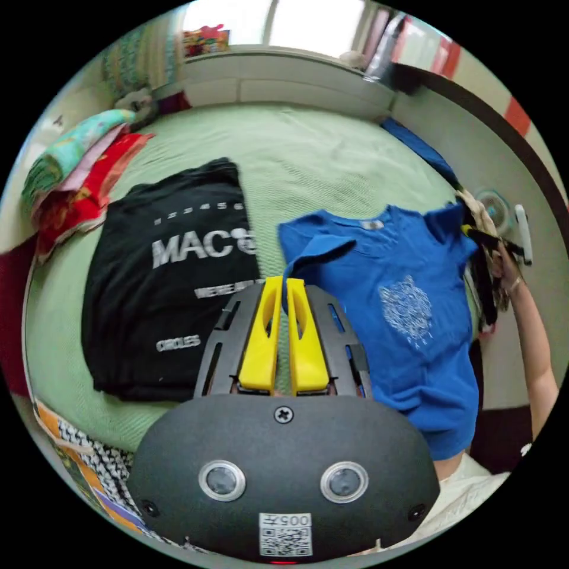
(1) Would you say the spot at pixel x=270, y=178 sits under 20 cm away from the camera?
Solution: no
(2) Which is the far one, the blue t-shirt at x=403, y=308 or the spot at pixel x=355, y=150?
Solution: It's the spot at pixel x=355, y=150.
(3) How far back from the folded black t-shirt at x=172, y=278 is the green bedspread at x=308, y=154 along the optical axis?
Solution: 23.5 cm farther.
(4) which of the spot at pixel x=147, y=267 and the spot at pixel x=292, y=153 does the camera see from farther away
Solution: The spot at pixel x=292, y=153 lies farther out.
